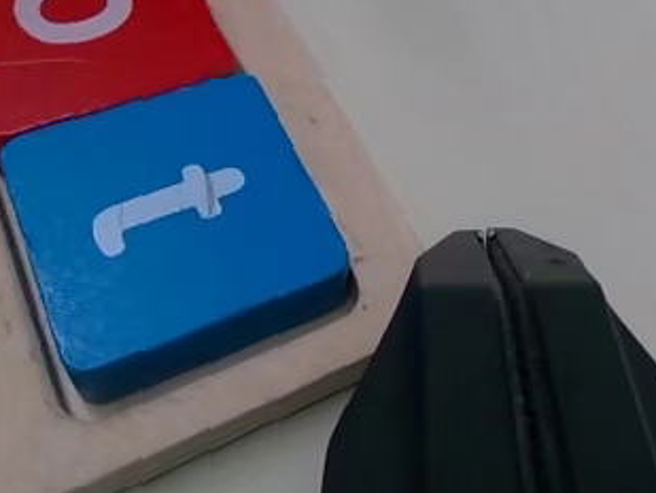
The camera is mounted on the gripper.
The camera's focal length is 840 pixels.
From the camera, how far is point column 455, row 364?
67 mm
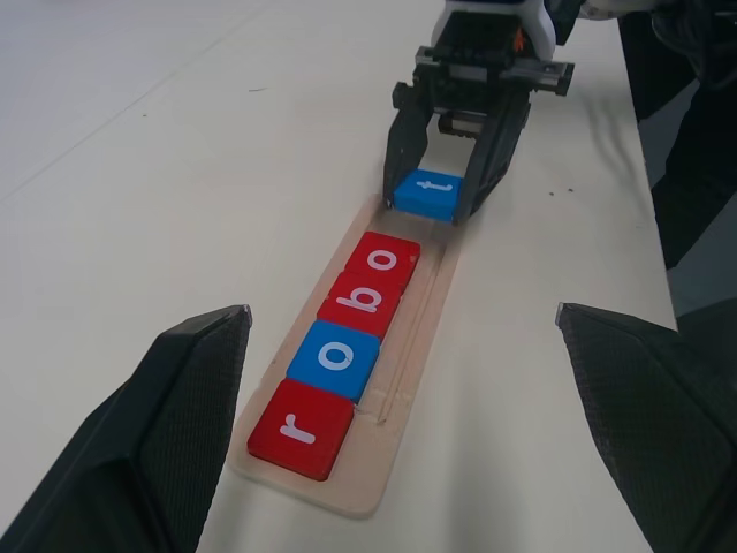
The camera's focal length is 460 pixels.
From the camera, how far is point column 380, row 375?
191 mm
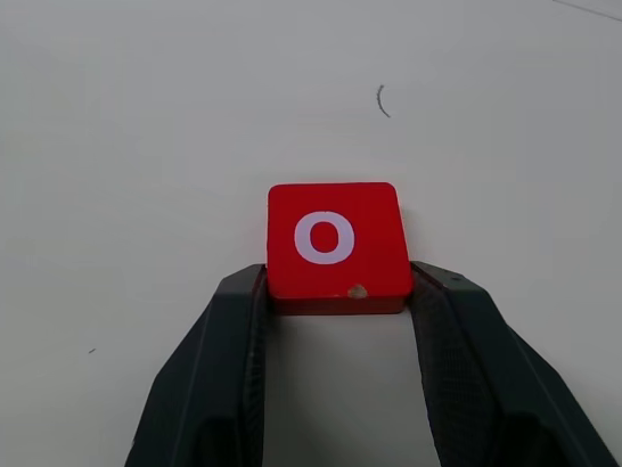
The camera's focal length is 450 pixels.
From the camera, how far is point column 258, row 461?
70 mm
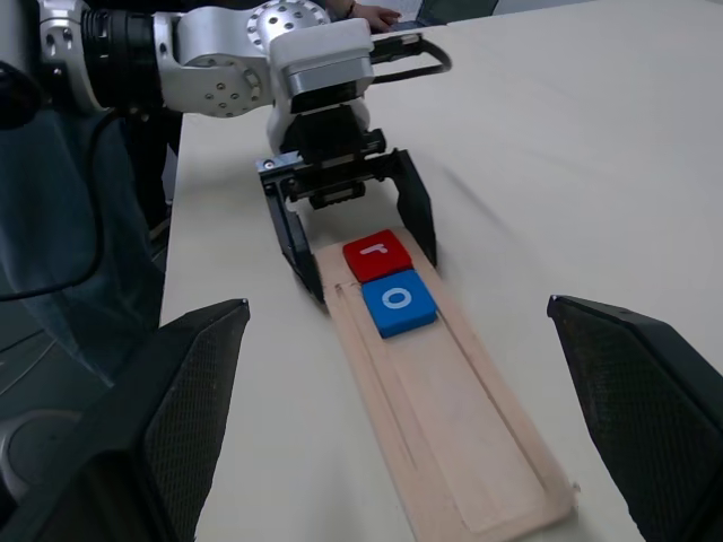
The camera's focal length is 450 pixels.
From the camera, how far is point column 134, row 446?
55 mm
